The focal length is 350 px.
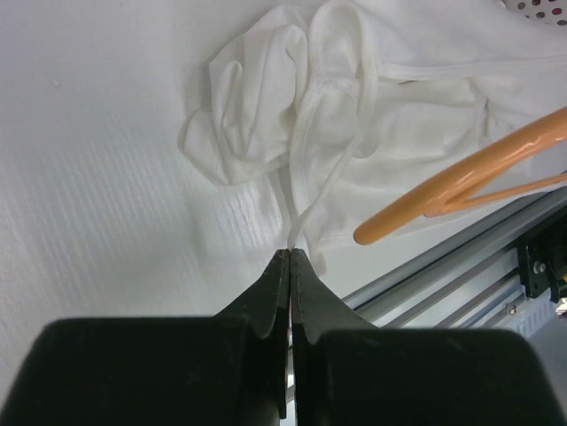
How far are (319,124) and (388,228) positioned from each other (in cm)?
6.2

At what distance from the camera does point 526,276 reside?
1.164 ft

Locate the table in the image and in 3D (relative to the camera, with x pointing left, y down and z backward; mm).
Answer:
(97, 177), at (90, -17, -163)

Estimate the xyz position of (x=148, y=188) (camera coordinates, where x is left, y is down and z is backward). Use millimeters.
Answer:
(70, -13, -174)

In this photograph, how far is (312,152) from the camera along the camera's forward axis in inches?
7.15

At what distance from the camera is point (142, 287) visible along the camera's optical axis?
178mm

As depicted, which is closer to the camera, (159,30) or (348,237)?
(159,30)

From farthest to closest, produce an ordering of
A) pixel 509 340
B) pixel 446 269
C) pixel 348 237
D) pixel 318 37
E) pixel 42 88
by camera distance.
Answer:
pixel 446 269 > pixel 348 237 > pixel 318 37 > pixel 42 88 > pixel 509 340

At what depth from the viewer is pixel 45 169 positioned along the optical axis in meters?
0.152

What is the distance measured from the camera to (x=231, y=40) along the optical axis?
0.186m

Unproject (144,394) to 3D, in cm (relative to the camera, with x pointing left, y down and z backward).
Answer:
(1.2, 1.6, -3.0)

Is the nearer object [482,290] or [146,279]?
[146,279]

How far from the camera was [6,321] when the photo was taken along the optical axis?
0.151m

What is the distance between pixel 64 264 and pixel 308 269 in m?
0.119

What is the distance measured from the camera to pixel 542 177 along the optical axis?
14.07 inches

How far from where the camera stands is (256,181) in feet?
0.663

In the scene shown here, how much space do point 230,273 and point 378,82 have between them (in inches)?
5.65
